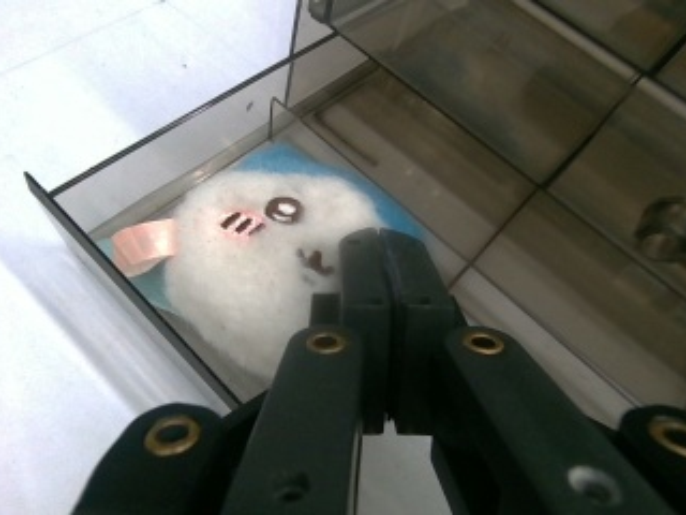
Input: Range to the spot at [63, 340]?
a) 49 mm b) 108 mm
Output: b
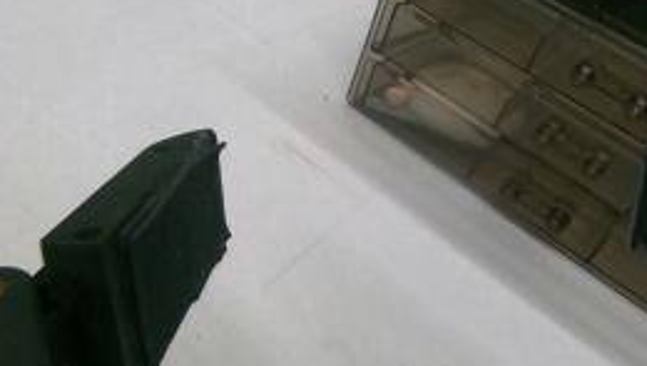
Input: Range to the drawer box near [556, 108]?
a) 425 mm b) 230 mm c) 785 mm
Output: b
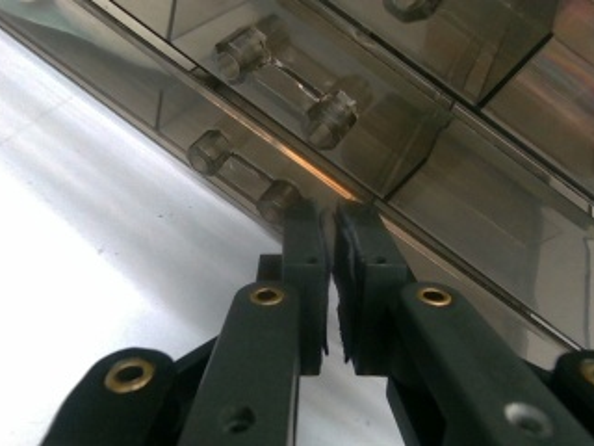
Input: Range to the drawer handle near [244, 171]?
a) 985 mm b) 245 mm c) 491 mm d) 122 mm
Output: d
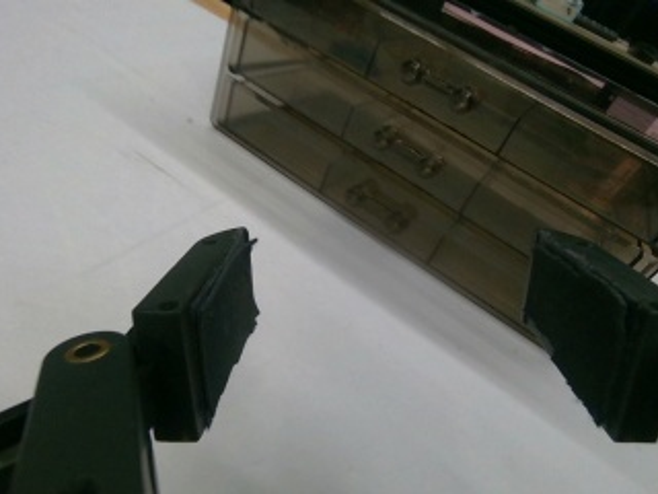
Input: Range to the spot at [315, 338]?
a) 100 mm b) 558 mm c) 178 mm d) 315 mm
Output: c
